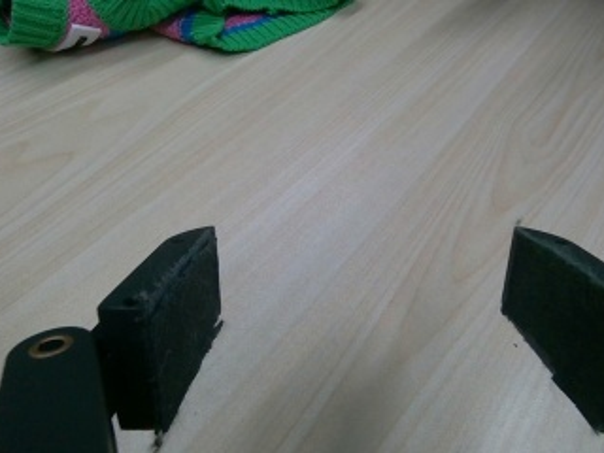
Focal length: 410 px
The z-distance from the camera to the point at (4, 148) is 8 inches.
From the lens, the point at (204, 76) is about 9 inches away.
Depth-wise, of the point at (533, 204) and the sock near (165, 27), the nearer is the point at (533, 204).
In this image, the depth of the point at (472, 172) is roughly 7 inches.
Measured from the camera, the farther of the point at (150, 44) and the point at (214, 284) is the point at (150, 44).
The distance of the point at (595, 316) from the point at (204, 76) is about 8 inches.
